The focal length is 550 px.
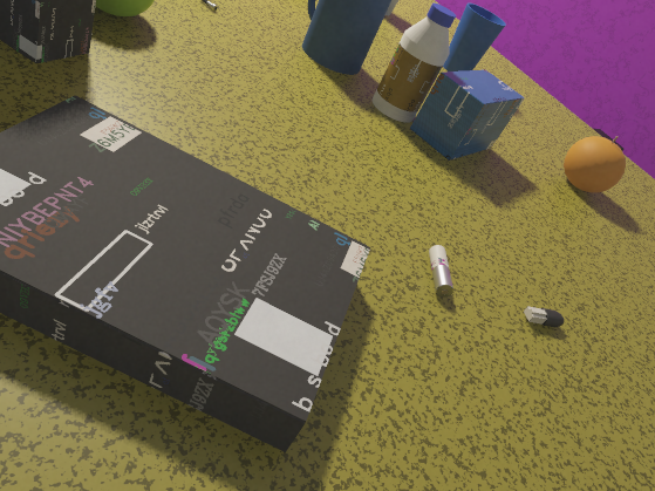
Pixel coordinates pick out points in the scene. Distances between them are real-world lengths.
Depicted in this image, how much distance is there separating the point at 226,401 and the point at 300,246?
125 mm

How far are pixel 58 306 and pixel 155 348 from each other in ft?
0.168

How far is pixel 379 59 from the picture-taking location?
807mm

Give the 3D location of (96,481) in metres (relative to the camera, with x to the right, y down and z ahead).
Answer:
(-0.101, 0.104, 0.245)

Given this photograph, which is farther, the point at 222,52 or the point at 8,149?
the point at 222,52

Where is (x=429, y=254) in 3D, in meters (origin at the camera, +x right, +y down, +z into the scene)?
(0.088, 0.008, 0.472)

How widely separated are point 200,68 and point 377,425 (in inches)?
16.08

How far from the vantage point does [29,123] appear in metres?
0.357

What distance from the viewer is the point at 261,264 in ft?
1.126

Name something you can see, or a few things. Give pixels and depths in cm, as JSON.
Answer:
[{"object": "mug", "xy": [345, 18], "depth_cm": 66.3}, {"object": "battery", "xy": [441, 271], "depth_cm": 44.4}, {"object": "box", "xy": [465, 113], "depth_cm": 61.2}, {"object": "bottle", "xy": [415, 66], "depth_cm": 62.6}]

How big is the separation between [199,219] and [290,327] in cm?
9.4

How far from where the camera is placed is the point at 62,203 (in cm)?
31.7

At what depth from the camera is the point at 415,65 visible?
0.625m

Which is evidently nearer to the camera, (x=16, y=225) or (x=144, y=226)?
(x=16, y=225)

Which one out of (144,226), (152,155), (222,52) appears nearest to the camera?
(144,226)

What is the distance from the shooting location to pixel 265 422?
0.917ft

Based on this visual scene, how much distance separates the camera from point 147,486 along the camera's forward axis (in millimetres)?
251

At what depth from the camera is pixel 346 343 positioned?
363 millimetres
